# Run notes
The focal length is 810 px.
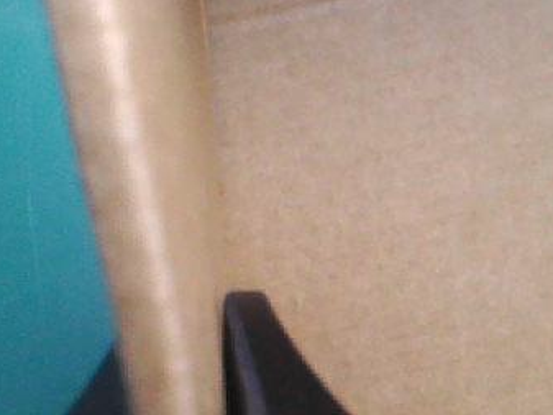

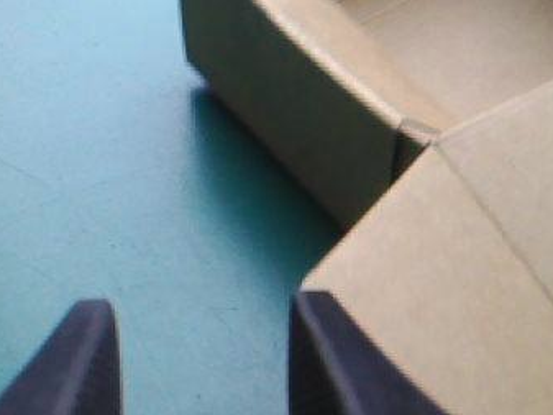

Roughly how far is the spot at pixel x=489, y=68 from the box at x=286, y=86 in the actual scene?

The distance is about 13.8 cm.

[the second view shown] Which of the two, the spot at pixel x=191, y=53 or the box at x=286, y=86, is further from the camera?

The spot at pixel x=191, y=53 is more distant.

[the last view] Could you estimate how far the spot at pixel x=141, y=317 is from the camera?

About 37.2 cm from the camera.

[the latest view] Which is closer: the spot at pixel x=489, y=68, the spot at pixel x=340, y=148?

The spot at pixel x=340, y=148 is closer to the camera.

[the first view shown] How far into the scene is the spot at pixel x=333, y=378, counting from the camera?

I'd estimate 16.7 cm.

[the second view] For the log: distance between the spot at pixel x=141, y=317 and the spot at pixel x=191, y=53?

Somewhere around 15.8 cm.

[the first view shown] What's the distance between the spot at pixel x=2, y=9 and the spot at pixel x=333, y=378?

Somewhere around 24.6 cm.

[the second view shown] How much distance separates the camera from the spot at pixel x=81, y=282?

38.4 cm, roughly.

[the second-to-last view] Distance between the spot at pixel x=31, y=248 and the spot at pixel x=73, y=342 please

About 4.1 cm.

